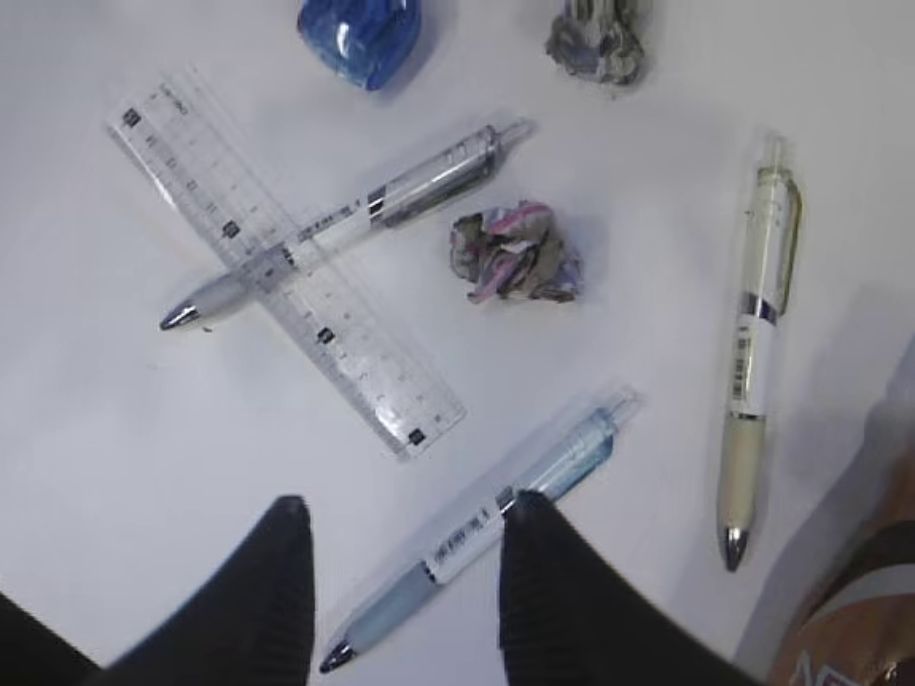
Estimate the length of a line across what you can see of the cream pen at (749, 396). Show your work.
True size ≈ 15.0 cm
Edge pixels: (728, 570), (782, 137)
Apparent size = √((782 − 728)² + (570 − 137)²) = 436 px
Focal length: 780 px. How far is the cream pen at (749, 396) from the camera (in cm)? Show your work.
Distance from the camera = focal length × true size ÷ apparent size = 780 × 15.0 ÷ 436 = 26.8 cm
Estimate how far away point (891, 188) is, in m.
0.27
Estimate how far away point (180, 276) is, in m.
0.29
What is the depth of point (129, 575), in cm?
30.2
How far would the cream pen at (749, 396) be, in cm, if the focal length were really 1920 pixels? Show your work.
Distance from the camera = focal length × true size ÷ apparent size = 1920 × 15.0 ÷ 436 = 66.1 cm
